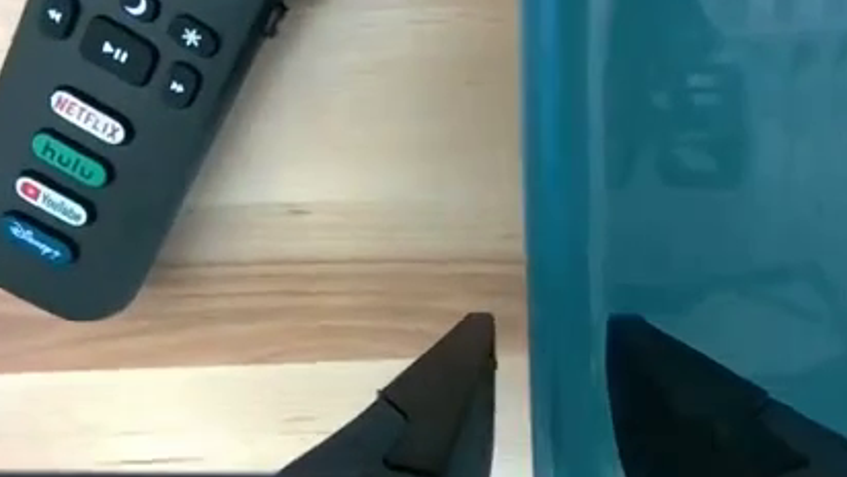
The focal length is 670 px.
To aim at the blue button at pixel (21, 231), must I shift up or down in what my camera sees?
a) down
b) up
b
What is the vertical displacement of the blue bin at pixel (831, 35) from the gripper axis in the tool frame?
a) 0.048 m down
b) 0.048 m up
b
Lateral offset, tool tip to the blue button at pixel (21, 231)?
a) 0.106 m right
b) 0.106 m left
b
How far must you still advance to be level with the blue bin at pixel (831, 35)?
a) 0.047 m
b) 0.025 m
a
For the next grasp on the blue bin at pixel (831, 35), shift left or shift right?
a) left
b) right
b
How far does the hand need to go straight ahead to be even with the blue button at pixel (21, 231)?
a) 0.052 m
b) 0.032 m
c) 0.134 m
d) 0.083 m
b
